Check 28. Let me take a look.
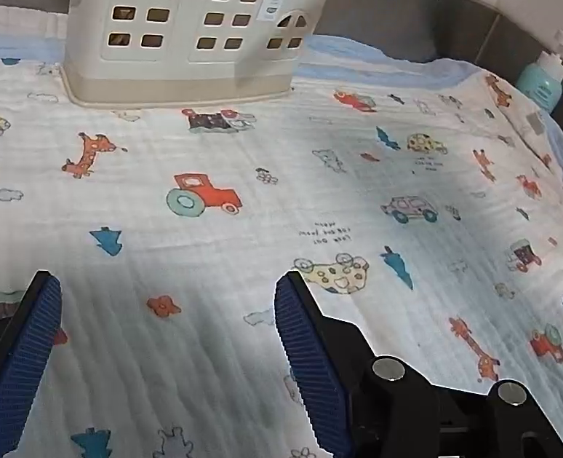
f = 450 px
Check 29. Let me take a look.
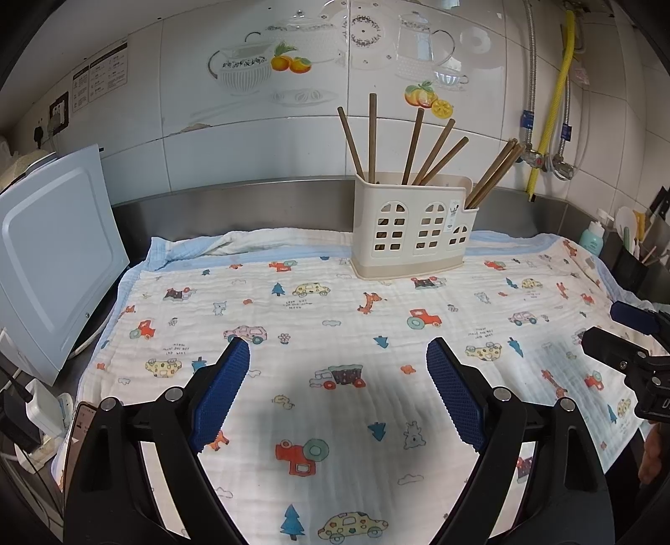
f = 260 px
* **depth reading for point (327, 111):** 37 cm.
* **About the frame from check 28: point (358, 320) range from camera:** 25 cm.
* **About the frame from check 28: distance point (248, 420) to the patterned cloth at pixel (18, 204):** 16 cm.
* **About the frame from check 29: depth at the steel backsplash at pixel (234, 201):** 41 cm.
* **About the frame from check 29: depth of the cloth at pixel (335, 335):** 29 cm.
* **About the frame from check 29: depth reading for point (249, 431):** 19 cm.
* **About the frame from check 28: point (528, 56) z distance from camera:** 58 cm.
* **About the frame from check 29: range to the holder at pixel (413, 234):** 34 cm.
